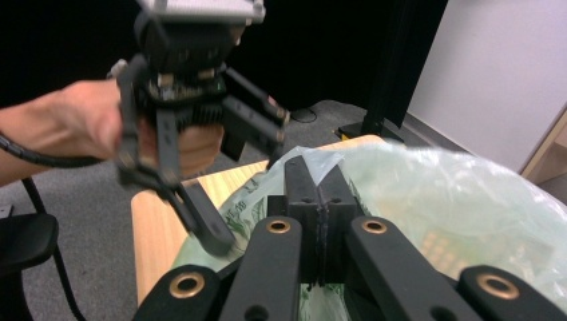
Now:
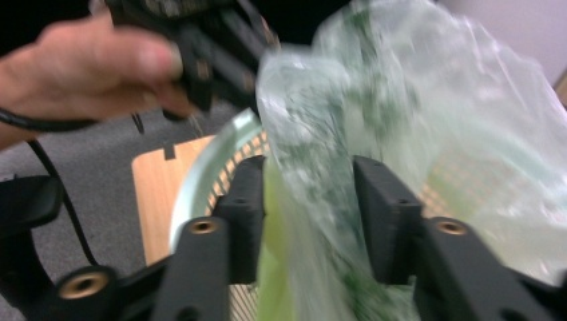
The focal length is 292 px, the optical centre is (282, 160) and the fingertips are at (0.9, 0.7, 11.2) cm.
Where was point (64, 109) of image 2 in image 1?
[72, 147]
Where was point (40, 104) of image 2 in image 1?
[51, 142]
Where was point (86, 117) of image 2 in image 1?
[90, 155]
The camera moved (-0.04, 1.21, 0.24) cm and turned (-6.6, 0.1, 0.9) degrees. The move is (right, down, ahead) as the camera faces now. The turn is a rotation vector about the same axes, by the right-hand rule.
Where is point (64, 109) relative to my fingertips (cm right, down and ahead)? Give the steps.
In image 1: (72, 147)
Lens distortion: small
Corrected for the turn = (72, 147) rotated by (6.6, -0.1, -0.9) degrees = (68, 116)
Shift in y = 116 − 109 = 7 px, too small to triangulate
Estimated depth ≈ 21.6 cm
Right of the camera ≈ -16.3 cm
Down from the camera ≈ -3.8 cm
From the fingertips = (right, down, depth) − fingertips = (-16.3, -3.8, 21.6) − (0.9, 0.7, 11.2) = (-17.2, -4.5, 10.4) cm
Between the fingers? no
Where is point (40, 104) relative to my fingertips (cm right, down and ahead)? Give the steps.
In image 1: (51, 142)
Lens distortion: small
Corrected for the turn = (51, 142) rotated by (6.6, -0.1, -0.9) degrees = (47, 112)
Shift in y = 112 − 104 = 8 px, too small to triangulate
Estimated depth ≈ 21.5 cm
Right of the camera ≈ -18.1 cm
Down from the camera ≈ -4.1 cm
From the fingertips = (right, down, depth) − fingertips = (-18.1, -4.1, 21.5) − (0.9, 0.7, 11.2) = (-19.0, -4.8, 10.3) cm
Between the fingers? no
